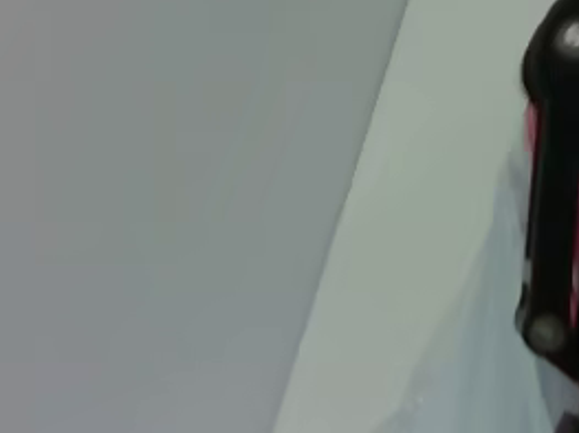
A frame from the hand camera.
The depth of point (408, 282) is 50.9 cm.
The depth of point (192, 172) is 57.0 cm.
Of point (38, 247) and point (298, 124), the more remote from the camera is point (298, 124).
